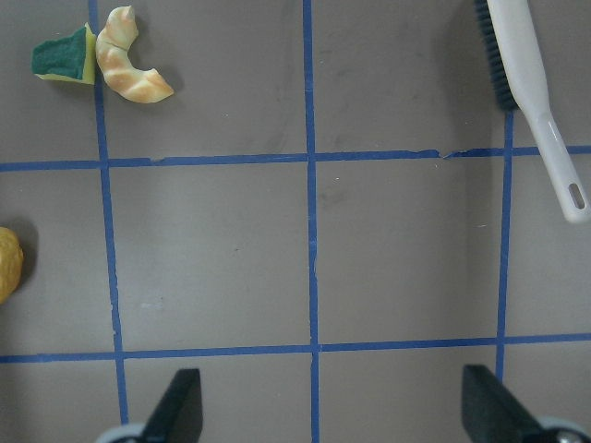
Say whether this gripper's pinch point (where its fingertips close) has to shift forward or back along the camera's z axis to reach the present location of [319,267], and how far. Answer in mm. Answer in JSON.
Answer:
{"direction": "forward", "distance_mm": 367}

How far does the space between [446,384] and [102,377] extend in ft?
1.439

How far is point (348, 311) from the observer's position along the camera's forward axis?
21.07 inches

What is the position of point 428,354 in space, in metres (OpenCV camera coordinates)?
(0.164, 0.174, 0.546)

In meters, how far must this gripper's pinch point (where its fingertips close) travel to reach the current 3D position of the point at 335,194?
0.368

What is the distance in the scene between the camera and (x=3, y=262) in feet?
1.560

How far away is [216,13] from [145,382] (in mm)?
456

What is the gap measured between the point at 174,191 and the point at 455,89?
0.355m

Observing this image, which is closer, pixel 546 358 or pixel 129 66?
pixel 129 66

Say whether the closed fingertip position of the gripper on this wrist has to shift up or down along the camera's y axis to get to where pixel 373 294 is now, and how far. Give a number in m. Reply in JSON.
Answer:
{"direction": "down", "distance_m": 0.035}

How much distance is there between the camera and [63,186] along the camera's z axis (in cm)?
50.5

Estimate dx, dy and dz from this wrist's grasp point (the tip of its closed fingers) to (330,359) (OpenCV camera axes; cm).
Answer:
(2.6, 11.9, 38.3)

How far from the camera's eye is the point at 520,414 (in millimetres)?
113

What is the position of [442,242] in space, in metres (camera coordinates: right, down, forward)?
(0.175, 0.029, 0.527)

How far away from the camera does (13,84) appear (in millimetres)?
490

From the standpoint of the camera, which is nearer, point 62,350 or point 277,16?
point 277,16

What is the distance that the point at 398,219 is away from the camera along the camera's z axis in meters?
0.522

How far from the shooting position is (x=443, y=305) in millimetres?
538

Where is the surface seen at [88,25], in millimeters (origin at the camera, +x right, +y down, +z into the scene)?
(-243, -221, 484)

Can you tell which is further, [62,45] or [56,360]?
[56,360]

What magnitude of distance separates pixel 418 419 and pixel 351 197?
305 millimetres

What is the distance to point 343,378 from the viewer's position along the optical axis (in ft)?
1.794

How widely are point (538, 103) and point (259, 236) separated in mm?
342

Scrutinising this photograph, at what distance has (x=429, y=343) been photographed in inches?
21.42

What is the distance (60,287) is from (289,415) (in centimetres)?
32.9
